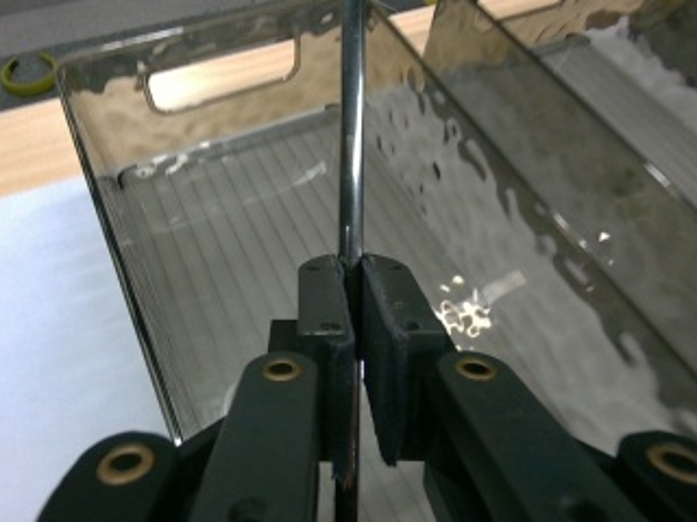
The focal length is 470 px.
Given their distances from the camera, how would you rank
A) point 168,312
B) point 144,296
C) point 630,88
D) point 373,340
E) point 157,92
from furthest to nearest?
point 630,88 → point 157,92 → point 168,312 → point 144,296 → point 373,340

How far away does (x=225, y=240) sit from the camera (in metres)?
0.246

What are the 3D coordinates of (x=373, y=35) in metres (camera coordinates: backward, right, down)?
(-0.247, 0.013, -0.117)

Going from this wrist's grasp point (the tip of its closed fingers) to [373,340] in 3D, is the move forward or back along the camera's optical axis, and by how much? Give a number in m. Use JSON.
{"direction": "back", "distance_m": 0.028}

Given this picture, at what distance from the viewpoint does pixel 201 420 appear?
0.198 m

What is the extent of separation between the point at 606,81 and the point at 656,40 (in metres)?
0.035

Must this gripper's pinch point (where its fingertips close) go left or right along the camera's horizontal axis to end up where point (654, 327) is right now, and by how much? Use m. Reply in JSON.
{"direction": "right", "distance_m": 0.099}

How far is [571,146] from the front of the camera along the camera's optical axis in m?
0.228

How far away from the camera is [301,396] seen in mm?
63

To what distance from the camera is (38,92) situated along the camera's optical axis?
119.2 centimetres

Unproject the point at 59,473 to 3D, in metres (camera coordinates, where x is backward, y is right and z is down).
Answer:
(-0.185, -0.119, 0.088)

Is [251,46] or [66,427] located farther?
[251,46]

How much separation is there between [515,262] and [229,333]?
0.133m

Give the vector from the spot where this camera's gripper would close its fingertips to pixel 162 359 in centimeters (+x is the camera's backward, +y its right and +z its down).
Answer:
(-3.4, -6.1, 2.4)

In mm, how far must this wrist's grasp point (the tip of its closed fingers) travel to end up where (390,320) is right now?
35

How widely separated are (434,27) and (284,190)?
0.133 metres

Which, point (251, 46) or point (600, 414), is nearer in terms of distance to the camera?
point (600, 414)

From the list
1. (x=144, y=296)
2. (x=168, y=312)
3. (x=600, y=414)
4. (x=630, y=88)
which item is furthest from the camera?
(x=630, y=88)

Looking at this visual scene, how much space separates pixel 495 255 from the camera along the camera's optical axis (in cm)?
22.1

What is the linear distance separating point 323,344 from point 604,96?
34.4cm

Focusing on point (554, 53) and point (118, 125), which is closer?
point (118, 125)

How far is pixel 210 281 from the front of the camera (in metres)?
0.233

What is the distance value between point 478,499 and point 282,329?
42mm

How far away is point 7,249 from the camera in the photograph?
0.232 metres

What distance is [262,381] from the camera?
0.065m

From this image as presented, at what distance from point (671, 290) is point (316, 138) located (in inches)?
7.72

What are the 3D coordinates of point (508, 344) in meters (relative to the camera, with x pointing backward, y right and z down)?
(-0.234, 0.076, 0.040)
